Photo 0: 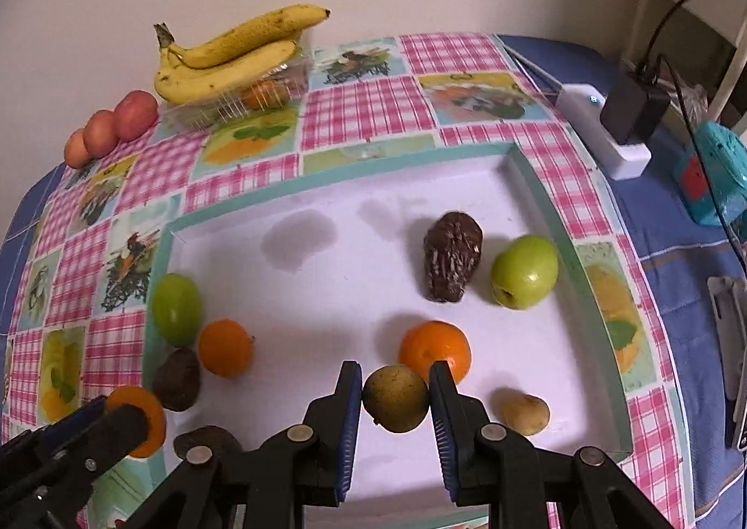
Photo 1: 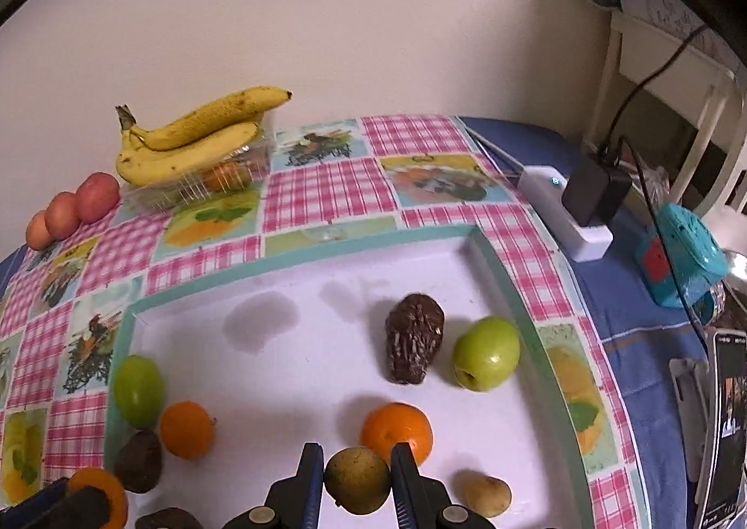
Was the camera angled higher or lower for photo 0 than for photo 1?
Lower

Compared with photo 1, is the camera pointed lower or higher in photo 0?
Lower

